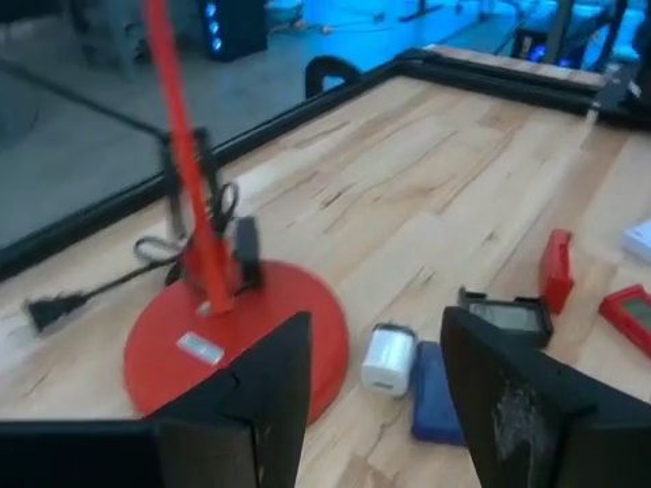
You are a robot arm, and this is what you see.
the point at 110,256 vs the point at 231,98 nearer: the point at 110,256
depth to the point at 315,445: 25.2 cm
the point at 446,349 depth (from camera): 10.0 cm
